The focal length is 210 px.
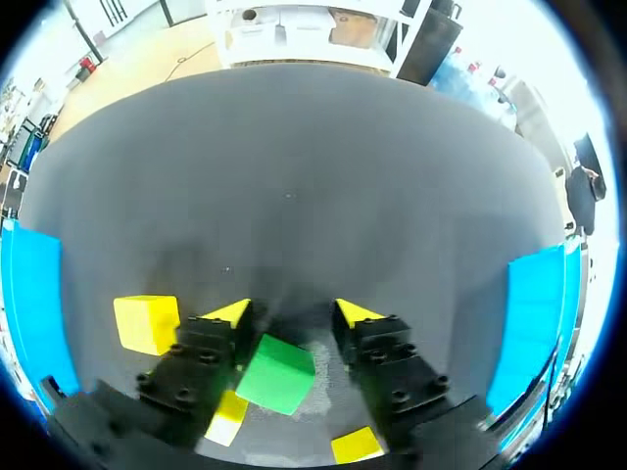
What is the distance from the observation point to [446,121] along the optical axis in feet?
0.457

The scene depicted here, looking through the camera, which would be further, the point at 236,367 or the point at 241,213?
the point at 241,213

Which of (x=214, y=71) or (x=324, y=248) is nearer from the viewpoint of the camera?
(x=324, y=248)

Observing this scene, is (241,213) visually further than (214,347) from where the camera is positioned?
Yes

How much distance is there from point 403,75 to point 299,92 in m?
1.505

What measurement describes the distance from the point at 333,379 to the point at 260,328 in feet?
0.177

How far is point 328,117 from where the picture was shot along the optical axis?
0.131 metres

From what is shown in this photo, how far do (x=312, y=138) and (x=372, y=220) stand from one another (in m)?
0.065

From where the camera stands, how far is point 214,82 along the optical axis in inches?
5.40

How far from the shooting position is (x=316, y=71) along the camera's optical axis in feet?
0.467

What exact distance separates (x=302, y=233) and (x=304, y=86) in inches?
4.66

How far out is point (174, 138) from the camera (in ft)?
0.409

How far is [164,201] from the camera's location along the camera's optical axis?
115 millimetres

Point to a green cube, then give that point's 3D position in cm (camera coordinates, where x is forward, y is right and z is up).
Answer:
[276,372], at (7.4, -1.1, -6.3)

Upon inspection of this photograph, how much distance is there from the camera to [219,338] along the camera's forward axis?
0.071 m

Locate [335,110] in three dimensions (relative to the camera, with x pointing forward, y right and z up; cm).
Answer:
(13.3, 2.5, 8.7)

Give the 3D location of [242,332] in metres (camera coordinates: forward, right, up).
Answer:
(0.088, -0.028, -0.050)

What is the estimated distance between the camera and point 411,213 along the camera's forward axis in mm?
119
